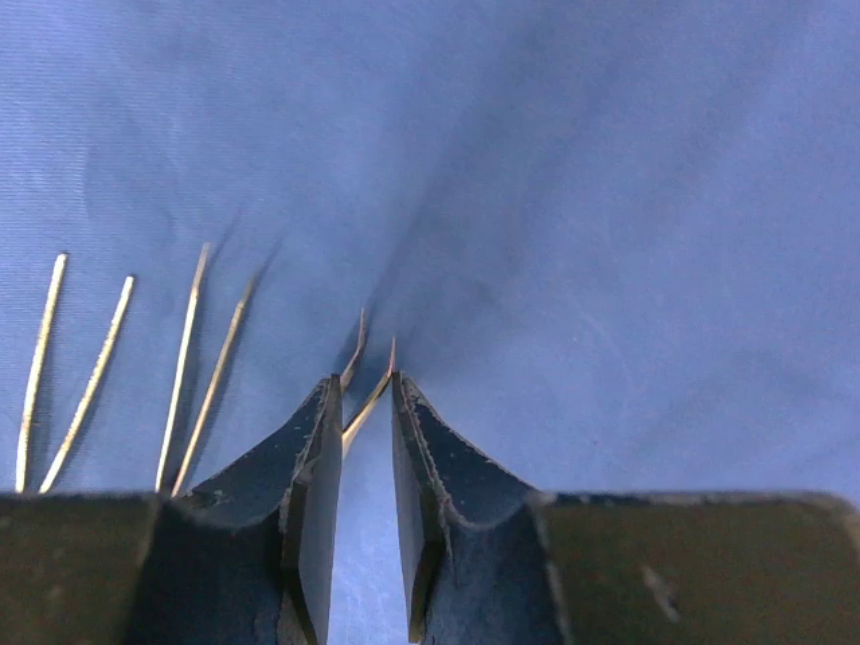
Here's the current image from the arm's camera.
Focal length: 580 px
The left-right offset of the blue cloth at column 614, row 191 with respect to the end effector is 6.1 centimetres right.
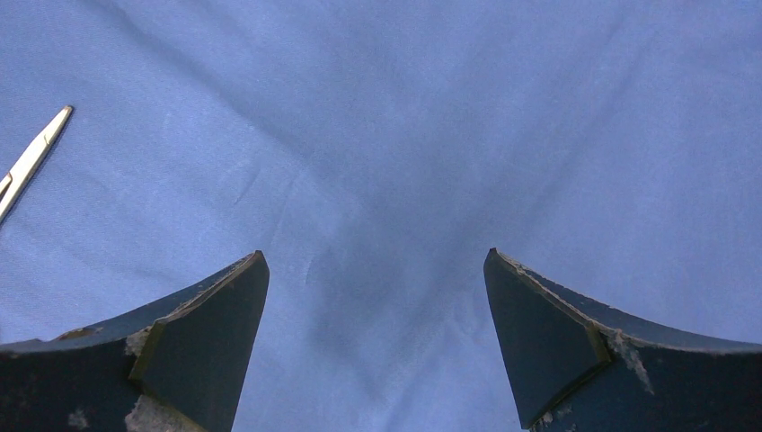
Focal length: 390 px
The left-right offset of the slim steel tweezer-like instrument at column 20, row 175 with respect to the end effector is 17.4 centimetres left.
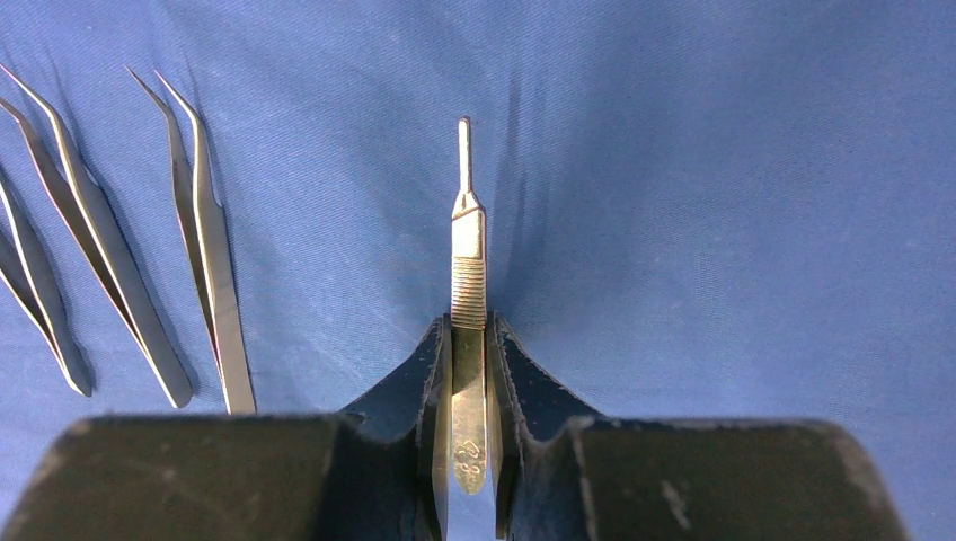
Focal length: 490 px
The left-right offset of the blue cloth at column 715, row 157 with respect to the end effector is 6.3 centimetres right.
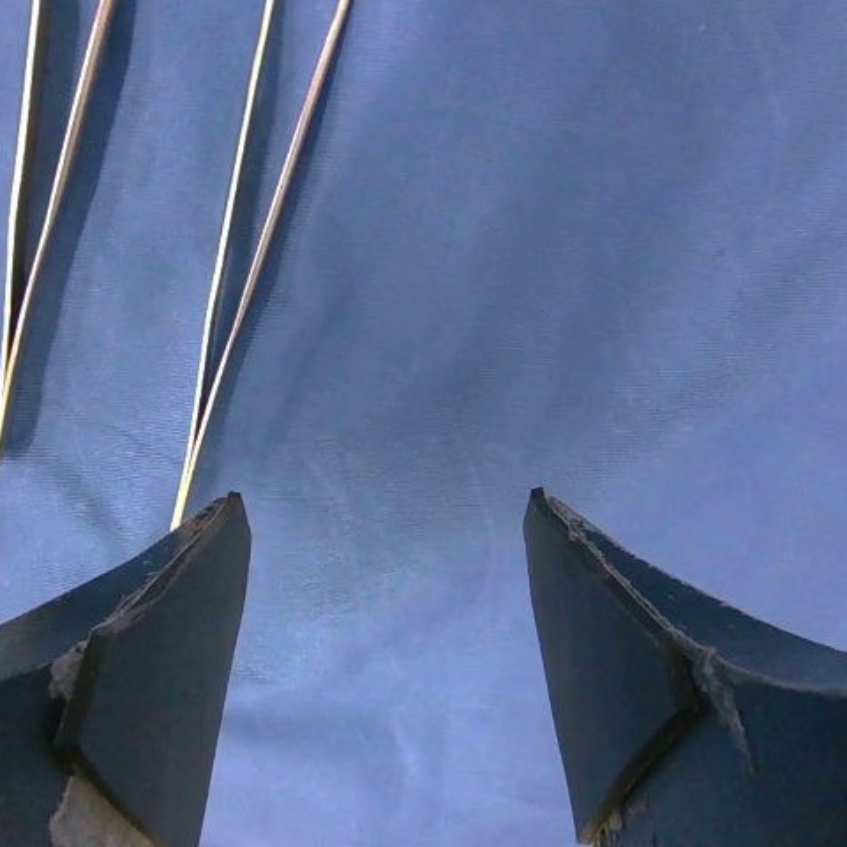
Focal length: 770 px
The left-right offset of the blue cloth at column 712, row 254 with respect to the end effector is 6.5 centimetres right.
